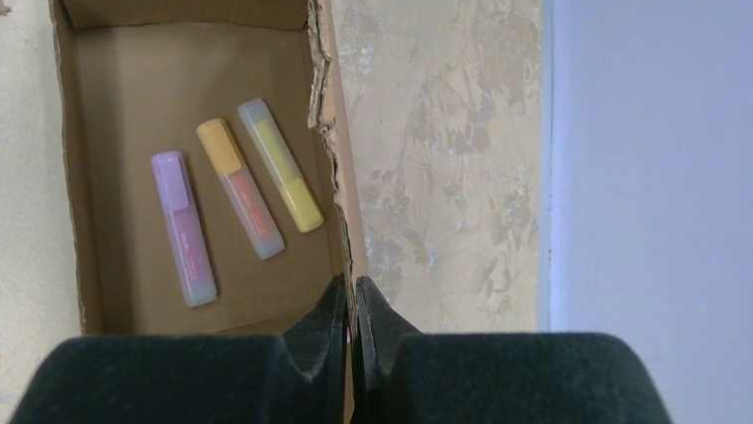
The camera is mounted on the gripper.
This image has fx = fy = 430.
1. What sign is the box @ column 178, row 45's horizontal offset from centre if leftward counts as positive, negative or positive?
positive
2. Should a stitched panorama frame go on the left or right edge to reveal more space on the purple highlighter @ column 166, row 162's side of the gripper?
left
